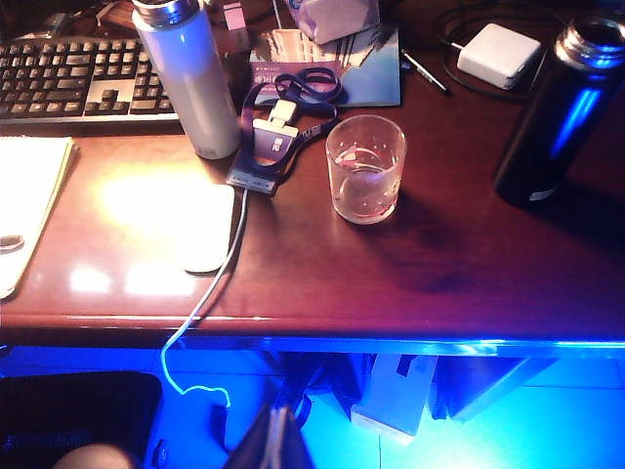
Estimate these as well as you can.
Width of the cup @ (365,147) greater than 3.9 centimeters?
yes

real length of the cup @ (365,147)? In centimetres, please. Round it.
12

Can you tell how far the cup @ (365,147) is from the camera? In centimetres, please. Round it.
47

